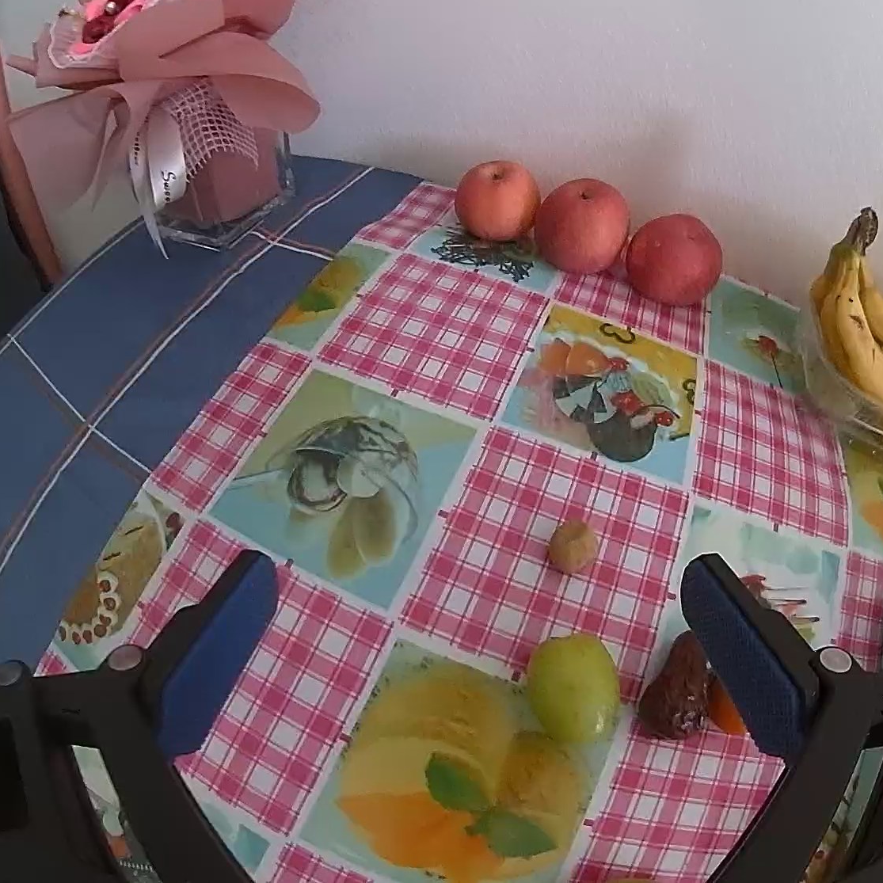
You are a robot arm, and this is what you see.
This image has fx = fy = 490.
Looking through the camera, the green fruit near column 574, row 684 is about 6.7 inches away.
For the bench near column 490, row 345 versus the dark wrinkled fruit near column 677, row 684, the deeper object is the bench.
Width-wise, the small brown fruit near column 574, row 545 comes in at 1.0 inches.
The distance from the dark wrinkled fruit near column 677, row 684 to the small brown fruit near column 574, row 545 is 3.3 inches.
